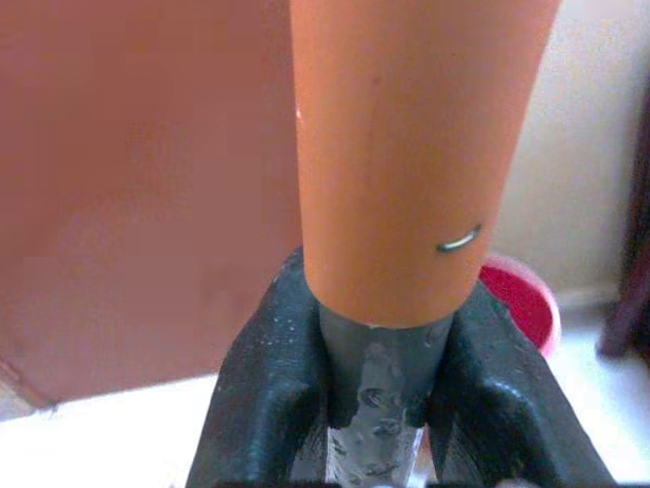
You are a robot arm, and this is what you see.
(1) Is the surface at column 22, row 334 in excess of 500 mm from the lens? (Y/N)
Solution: Y
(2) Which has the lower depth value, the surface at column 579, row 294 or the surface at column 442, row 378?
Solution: the surface at column 442, row 378
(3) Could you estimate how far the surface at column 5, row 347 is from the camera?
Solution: 897 mm
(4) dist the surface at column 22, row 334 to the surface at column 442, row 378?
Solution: 1037 mm
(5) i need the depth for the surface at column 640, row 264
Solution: 771 mm
